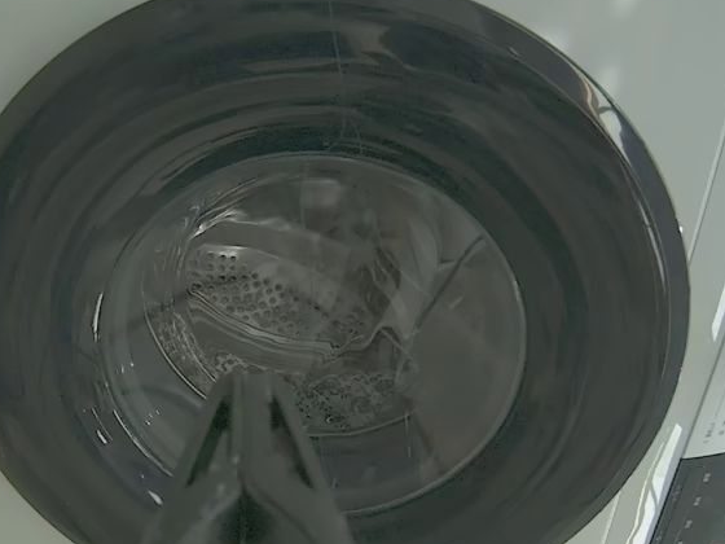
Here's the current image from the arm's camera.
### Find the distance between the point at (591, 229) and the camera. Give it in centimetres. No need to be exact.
Looking through the camera, the point at (591, 229) is about 40 cm away.

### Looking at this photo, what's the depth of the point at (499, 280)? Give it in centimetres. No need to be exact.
The camera is separated from the point at (499, 280) by 44 cm.

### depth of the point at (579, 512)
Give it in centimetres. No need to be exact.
By my estimate, the point at (579, 512) is 47 cm from the camera.

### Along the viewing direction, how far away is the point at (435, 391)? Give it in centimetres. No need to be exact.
By my estimate, the point at (435, 391) is 49 cm from the camera.

